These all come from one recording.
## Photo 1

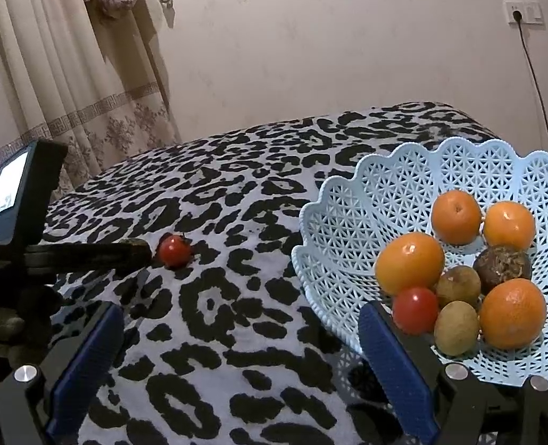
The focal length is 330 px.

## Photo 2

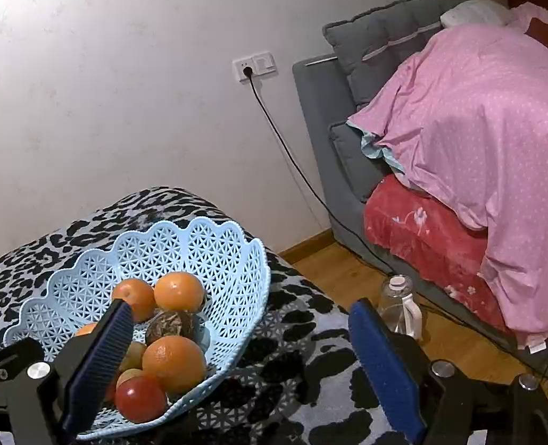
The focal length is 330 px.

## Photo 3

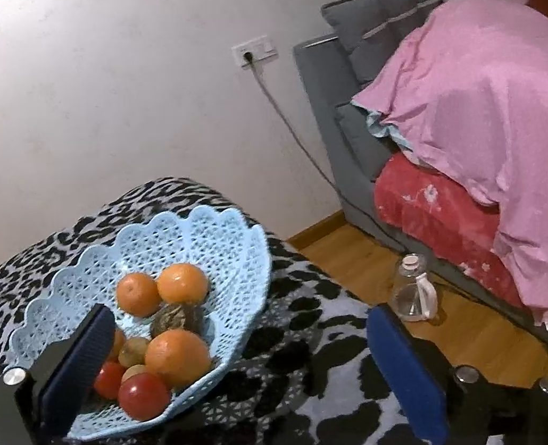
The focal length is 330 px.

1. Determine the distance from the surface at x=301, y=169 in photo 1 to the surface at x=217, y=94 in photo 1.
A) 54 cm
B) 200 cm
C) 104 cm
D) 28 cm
C
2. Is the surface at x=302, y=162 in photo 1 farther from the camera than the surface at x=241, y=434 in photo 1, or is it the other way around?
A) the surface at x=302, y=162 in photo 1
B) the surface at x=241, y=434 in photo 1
A
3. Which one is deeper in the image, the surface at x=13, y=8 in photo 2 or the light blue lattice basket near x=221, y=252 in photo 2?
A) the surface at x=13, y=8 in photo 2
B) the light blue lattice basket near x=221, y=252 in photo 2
A
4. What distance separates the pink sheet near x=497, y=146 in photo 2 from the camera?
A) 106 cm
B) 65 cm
B
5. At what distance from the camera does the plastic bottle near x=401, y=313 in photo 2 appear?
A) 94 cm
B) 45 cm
A
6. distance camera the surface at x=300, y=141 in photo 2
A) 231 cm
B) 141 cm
B
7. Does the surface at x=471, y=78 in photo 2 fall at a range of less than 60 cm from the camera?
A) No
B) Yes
A
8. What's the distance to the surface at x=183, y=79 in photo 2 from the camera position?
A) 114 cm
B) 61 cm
A
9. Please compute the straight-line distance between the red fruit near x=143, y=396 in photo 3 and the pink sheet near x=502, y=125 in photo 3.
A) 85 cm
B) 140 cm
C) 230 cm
A
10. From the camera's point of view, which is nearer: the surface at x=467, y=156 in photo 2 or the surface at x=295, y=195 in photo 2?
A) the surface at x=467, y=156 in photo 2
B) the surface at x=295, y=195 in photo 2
A
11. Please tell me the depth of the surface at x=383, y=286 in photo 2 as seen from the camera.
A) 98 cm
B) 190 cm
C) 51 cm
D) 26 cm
A
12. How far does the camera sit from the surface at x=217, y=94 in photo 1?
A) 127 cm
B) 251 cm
A
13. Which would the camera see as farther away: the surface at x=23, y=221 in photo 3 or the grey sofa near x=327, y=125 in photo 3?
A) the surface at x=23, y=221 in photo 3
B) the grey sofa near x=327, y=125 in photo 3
B
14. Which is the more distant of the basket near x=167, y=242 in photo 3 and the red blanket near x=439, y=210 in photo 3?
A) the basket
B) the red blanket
B
